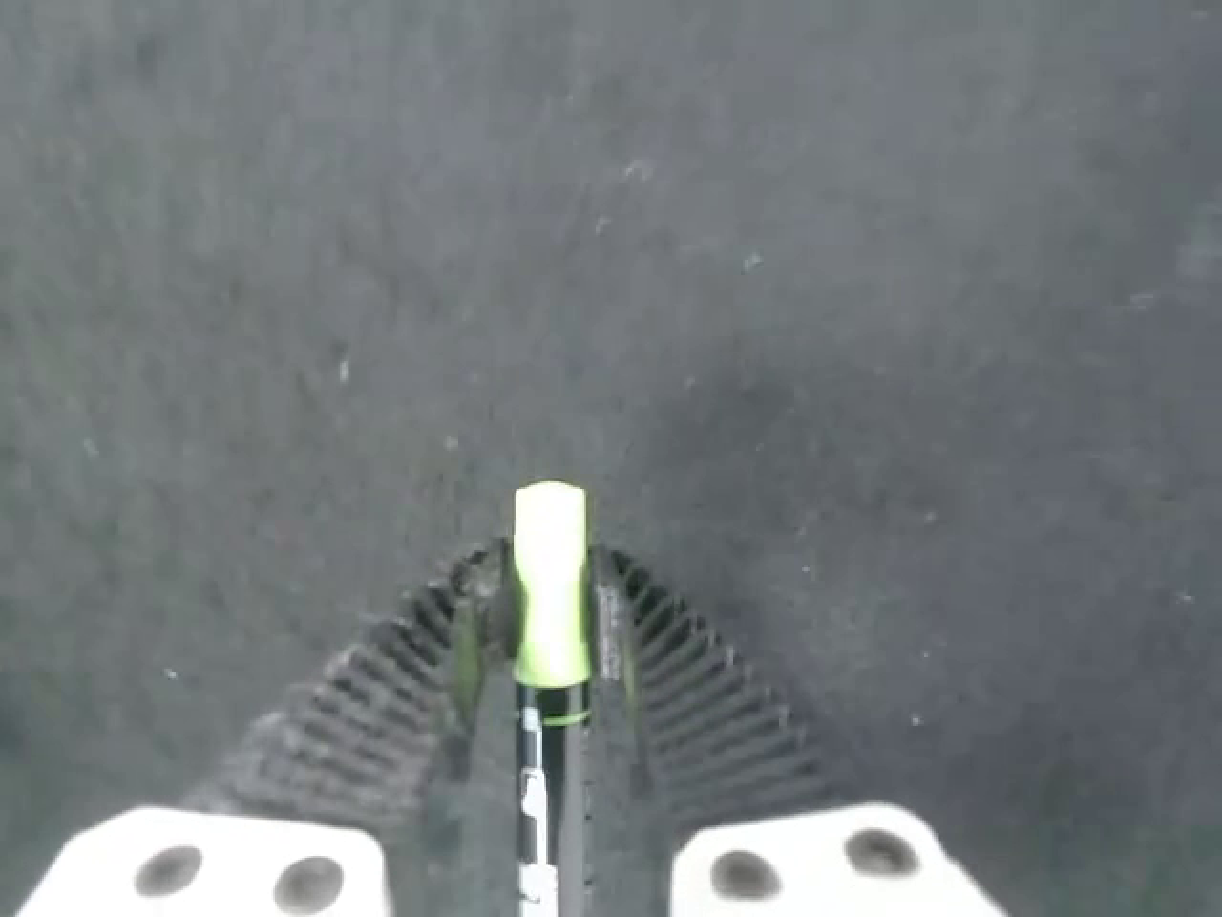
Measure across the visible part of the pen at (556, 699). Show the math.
True size ~ 1.0 cm
Endpoints: (518, 699), (589, 699)
Size in pixels = 589 - 518 = 71 px
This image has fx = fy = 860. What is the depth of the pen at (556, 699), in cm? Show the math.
Distance from the camera = focal length * true size / size in pixels = 860 * 1.0 / 71 = 12.1 cm
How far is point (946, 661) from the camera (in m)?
0.162
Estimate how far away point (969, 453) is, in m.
0.154
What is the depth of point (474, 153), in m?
0.144
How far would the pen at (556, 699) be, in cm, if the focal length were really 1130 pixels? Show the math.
Distance from the camera = focal length * true size / size in pixels = 1130 * 1.0 / 71 = 15.9 cm
